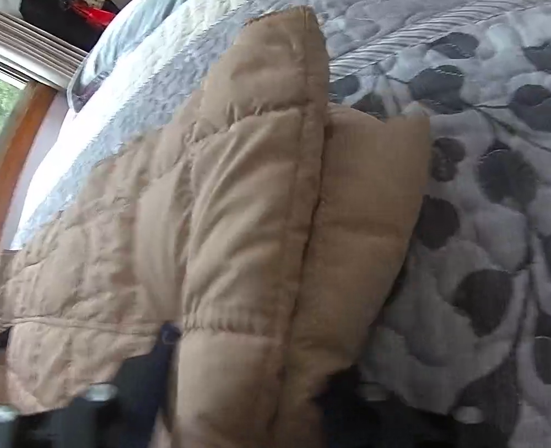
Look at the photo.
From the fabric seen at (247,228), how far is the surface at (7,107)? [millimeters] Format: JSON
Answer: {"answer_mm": 2107}
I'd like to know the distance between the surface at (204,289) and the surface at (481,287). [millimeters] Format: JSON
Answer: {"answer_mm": 89}
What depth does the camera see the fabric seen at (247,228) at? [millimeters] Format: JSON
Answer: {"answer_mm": 89}
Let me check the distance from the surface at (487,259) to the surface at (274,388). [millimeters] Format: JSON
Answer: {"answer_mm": 81}
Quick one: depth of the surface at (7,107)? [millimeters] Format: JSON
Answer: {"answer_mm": 1397}
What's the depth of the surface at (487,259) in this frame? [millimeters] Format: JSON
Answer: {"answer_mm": 98}
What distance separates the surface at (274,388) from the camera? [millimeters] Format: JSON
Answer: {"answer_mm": 79}
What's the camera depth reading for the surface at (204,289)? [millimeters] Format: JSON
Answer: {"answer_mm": 91}
